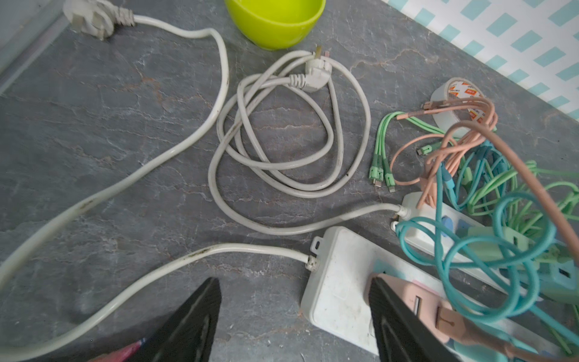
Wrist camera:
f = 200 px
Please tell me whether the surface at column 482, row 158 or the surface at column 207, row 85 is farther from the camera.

The surface at column 482, row 158.

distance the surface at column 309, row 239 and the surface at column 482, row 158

Approximately 10.2 inches.

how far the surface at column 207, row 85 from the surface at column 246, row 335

Approximately 8.8 inches.

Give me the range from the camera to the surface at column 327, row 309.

Approximately 6.3 inches.

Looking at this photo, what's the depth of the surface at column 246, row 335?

Approximately 6.6 inches.

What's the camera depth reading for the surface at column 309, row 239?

Approximately 8.0 inches.

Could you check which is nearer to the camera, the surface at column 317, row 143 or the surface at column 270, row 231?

The surface at column 270, row 231.

